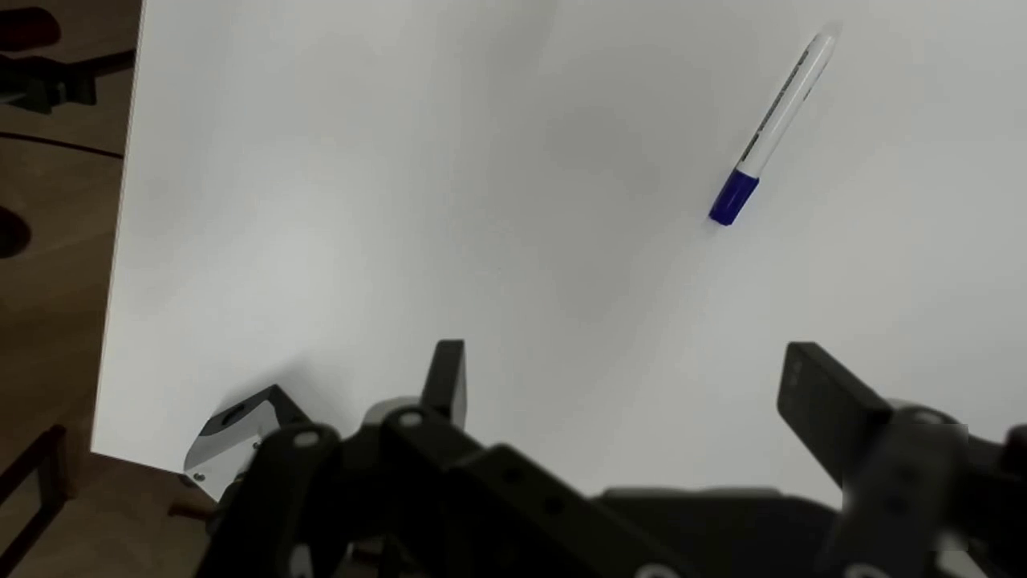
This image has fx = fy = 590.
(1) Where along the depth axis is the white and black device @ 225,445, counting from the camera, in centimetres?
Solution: 45.1 cm.
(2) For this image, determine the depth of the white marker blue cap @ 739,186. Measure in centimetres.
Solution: 41.3 cm.
